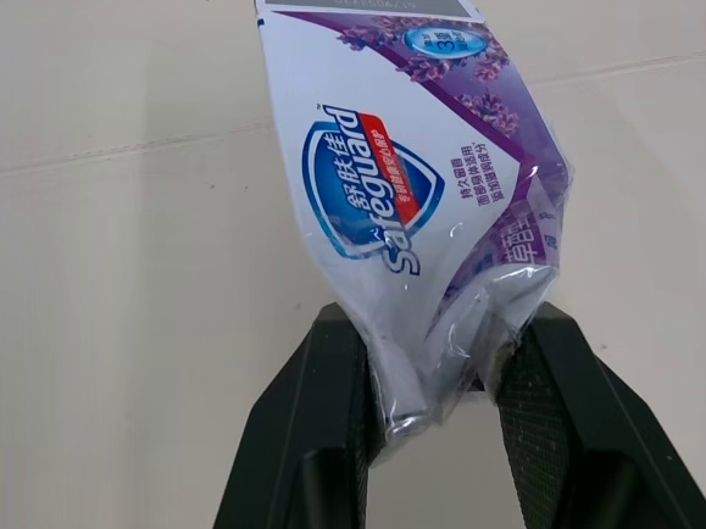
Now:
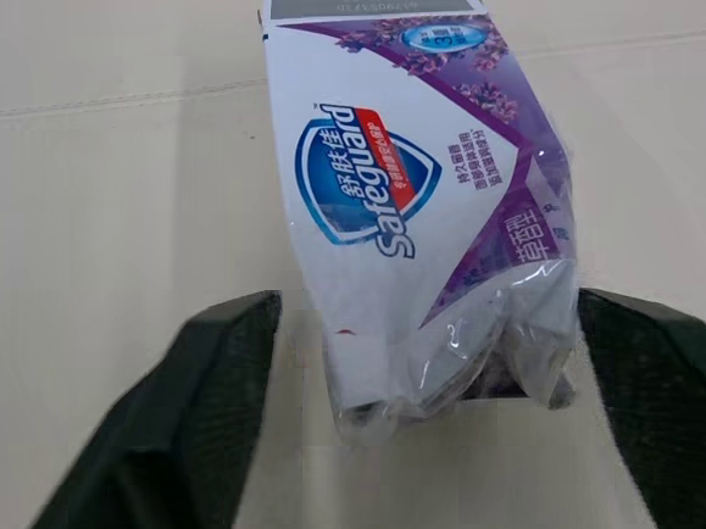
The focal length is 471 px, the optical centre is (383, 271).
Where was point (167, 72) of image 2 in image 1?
[132, 126]
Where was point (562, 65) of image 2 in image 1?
hidden
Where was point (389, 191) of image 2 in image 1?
moved
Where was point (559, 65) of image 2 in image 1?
hidden
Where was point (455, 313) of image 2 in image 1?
moved
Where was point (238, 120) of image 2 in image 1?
[199, 172]
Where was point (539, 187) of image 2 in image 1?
moved
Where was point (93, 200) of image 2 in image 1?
[64, 256]
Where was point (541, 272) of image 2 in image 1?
moved
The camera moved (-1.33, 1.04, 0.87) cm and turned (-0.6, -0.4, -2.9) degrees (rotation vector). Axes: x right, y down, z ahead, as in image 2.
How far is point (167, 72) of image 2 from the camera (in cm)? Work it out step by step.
Same point in image 1: (132, 126)
Lens distortion: small
Corrected for the turn = (132, 126) rotated by (0.6, 0.4, 2.9) degrees = (143, 109)
Parallax in y = 109 − 72 = 37 px
Pixels from centre = 109 − 271 = -162 px
Depth = (focal length × move down − pixels from centre × move ahead) ÷ parallax = (471 × 1.04 − (-162) × 0.87) ÷ 37 = (489.84 − (-140.94)) ÷ 37 = 630.78 ÷ 37 = 17.0 cm
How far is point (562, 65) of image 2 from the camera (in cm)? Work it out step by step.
Same point in image 1: hidden, so can't triangulate
Depth ≈ 15.3 cm
